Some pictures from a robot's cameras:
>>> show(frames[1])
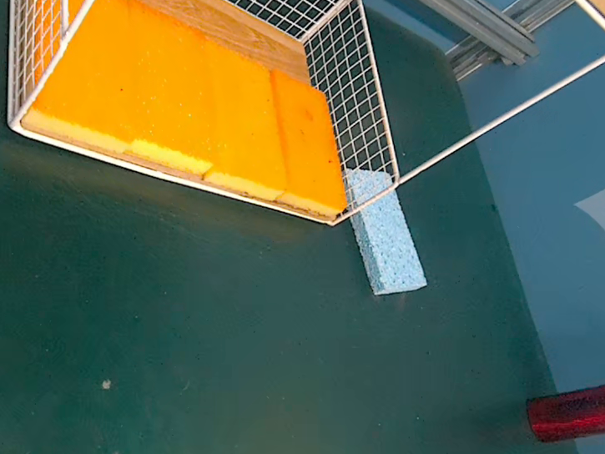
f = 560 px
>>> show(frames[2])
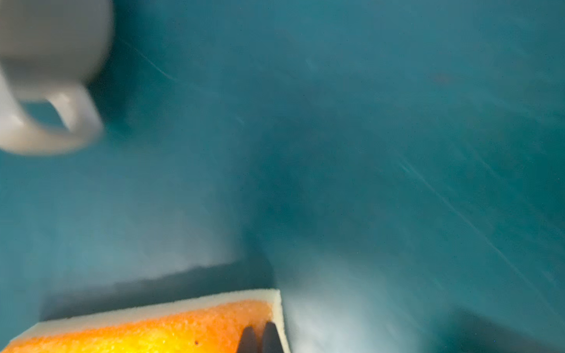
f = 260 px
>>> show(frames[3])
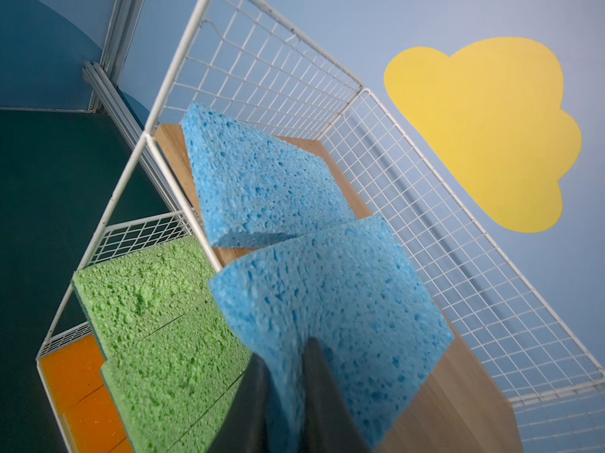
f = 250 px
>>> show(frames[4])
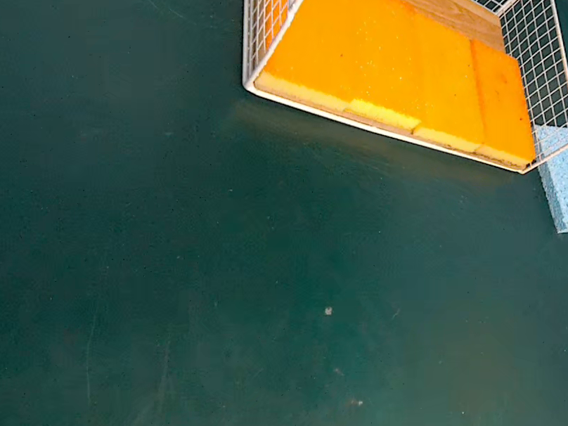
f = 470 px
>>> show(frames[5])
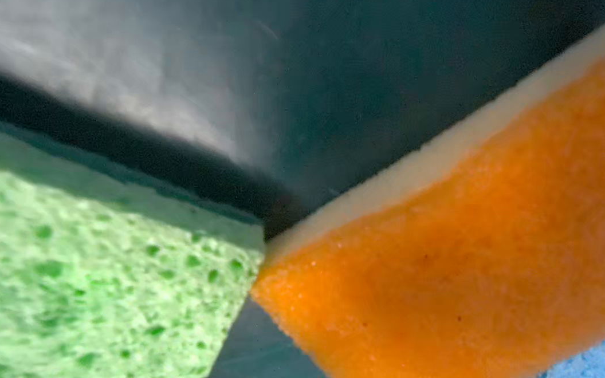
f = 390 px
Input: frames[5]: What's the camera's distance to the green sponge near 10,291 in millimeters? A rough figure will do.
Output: 98 mm
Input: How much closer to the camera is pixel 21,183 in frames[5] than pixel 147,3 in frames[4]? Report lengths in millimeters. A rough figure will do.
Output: 260 mm
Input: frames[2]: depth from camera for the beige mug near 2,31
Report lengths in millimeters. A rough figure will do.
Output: 59 mm
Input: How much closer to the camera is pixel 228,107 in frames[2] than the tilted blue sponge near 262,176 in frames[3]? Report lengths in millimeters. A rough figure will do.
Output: 27 mm
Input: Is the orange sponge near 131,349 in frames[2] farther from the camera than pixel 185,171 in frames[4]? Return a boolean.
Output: false
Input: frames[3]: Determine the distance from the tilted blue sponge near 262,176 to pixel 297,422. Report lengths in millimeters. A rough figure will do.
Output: 99 mm
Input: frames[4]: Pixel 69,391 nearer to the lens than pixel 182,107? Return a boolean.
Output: true
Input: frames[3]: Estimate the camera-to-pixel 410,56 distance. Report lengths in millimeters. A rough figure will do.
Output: 311 mm
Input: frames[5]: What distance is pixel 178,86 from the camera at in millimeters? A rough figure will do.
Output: 99 mm
